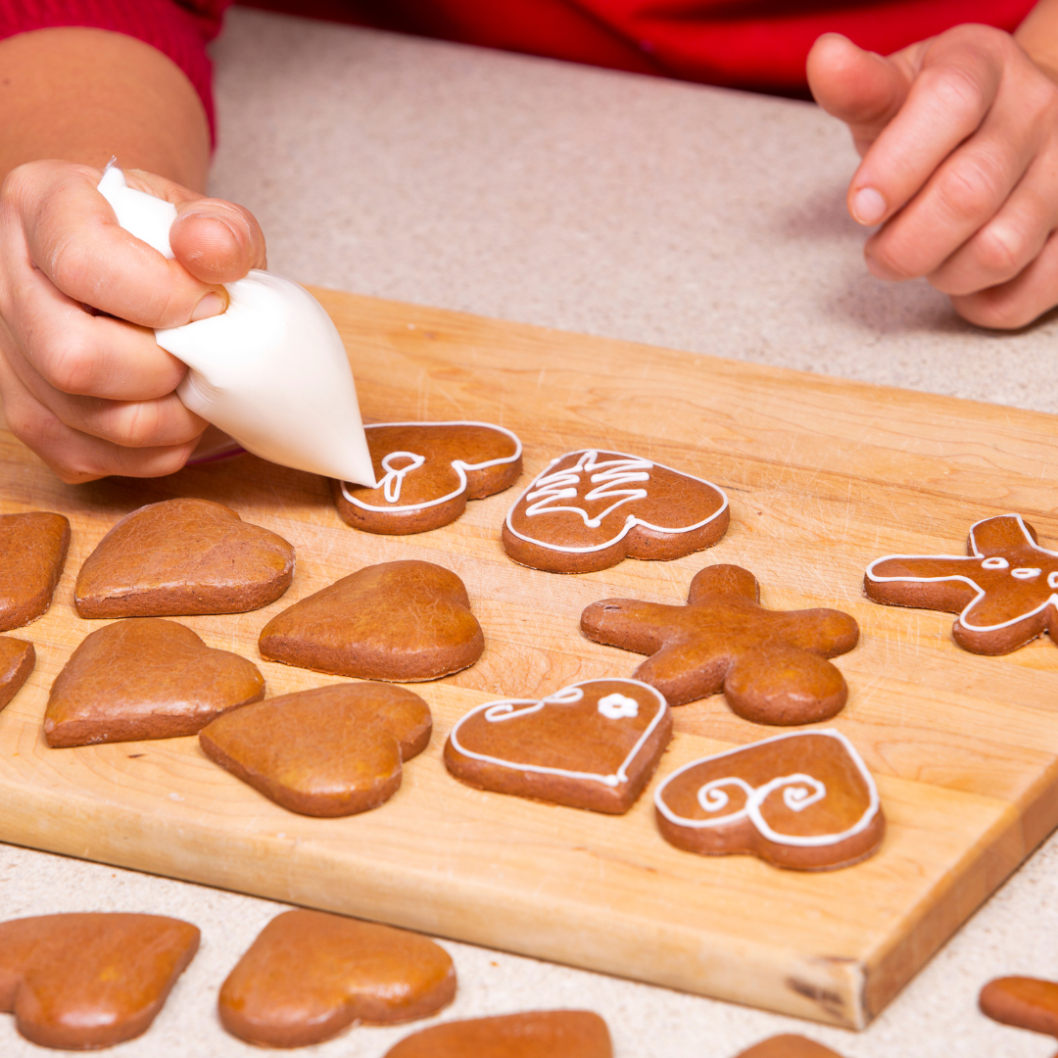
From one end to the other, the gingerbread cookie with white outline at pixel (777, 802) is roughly 62 mm.
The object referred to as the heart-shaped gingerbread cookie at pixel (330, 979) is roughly 61 mm long.
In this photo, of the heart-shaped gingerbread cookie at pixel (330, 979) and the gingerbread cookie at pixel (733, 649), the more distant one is the gingerbread cookie.
